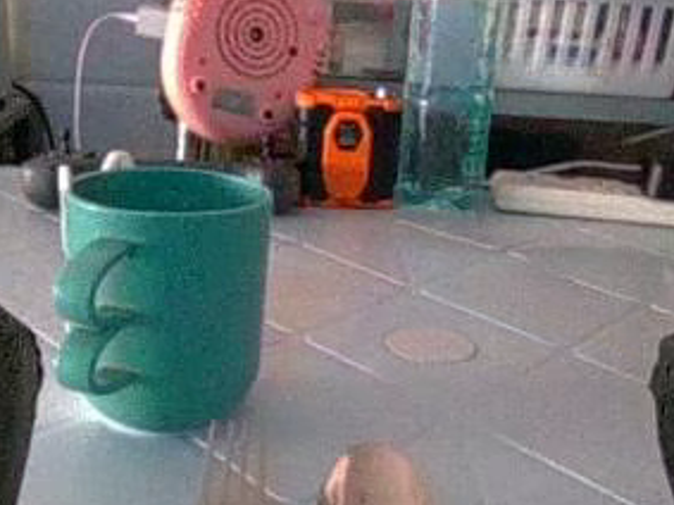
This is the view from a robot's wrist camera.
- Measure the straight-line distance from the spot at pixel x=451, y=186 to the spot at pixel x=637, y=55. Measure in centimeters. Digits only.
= 21.0
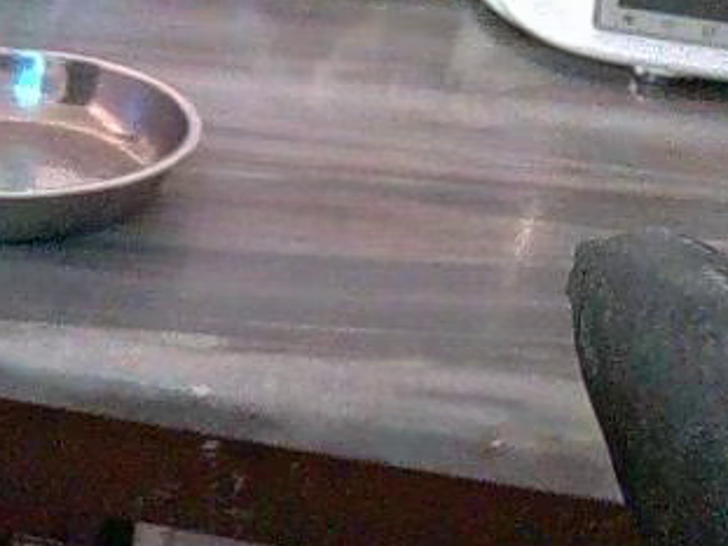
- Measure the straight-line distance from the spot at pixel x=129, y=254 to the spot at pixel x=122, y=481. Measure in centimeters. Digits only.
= 8.3
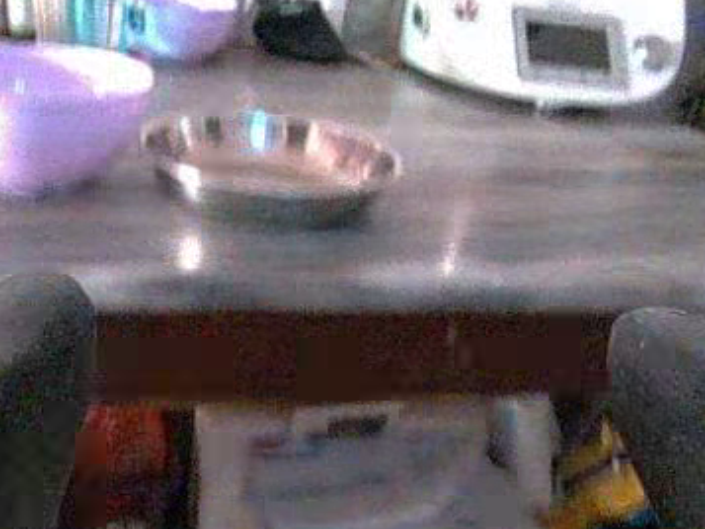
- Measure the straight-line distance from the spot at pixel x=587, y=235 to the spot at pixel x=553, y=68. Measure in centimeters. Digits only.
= 36.9
